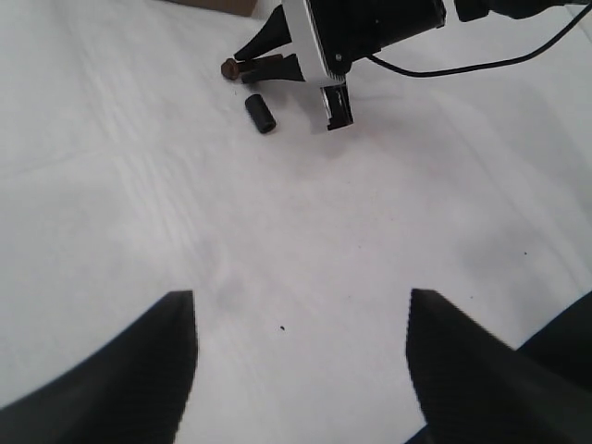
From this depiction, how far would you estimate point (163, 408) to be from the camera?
3.73 inches

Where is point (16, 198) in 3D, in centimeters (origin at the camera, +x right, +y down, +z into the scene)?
(-20.0, -0.3, 32.9)

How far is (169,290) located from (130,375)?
27.7cm

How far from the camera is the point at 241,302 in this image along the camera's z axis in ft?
1.162

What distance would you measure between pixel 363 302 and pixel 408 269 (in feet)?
0.200

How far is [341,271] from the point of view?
0.400 m

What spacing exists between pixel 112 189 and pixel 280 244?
0.141 metres

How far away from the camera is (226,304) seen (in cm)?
34.9

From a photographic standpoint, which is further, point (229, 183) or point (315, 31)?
point (229, 183)

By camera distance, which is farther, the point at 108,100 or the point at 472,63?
the point at 472,63

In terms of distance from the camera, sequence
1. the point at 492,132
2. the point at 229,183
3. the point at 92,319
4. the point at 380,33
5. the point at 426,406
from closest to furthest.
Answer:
the point at 426,406
the point at 92,319
the point at 380,33
the point at 229,183
the point at 492,132

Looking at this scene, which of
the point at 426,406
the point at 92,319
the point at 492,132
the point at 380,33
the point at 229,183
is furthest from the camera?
the point at 492,132

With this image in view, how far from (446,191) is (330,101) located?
192mm

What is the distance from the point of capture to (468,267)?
17.90 inches

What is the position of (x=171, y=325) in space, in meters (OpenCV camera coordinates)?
(-0.027, 0.026, 0.098)

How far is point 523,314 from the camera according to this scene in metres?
0.454

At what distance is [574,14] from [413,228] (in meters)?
0.582

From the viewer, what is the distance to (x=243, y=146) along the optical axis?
419 millimetres

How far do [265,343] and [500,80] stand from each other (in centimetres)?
48.7

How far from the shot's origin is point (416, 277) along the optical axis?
0.427 meters

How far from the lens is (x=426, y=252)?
1.455ft

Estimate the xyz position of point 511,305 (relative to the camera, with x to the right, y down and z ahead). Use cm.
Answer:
(21.2, 10.2, 45.3)

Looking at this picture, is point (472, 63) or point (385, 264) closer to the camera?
point (385, 264)
